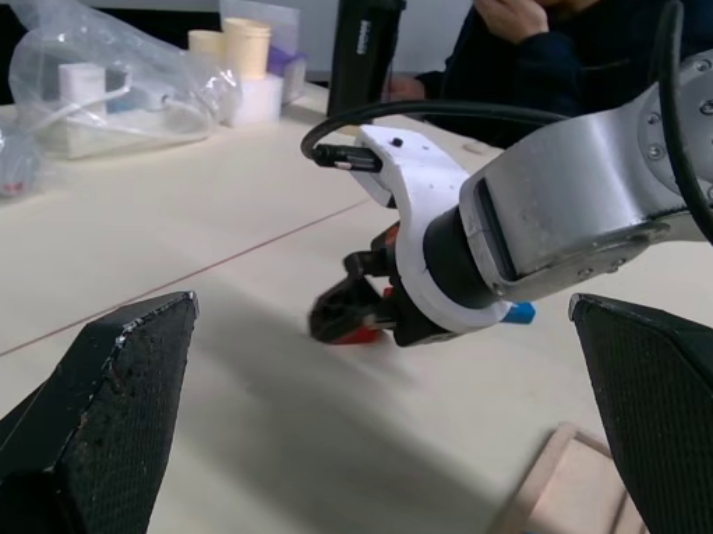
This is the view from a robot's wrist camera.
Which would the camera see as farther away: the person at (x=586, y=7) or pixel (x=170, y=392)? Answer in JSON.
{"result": "person at (x=586, y=7)"}

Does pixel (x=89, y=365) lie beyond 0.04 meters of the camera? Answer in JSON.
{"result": true}

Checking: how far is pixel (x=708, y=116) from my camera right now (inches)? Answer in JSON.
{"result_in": 7.0}

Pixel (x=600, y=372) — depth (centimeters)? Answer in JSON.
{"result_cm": 9.5}

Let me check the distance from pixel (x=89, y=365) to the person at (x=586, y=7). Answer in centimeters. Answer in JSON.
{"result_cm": 96.5}

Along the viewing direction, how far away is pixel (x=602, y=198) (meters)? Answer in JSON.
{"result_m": 0.185}

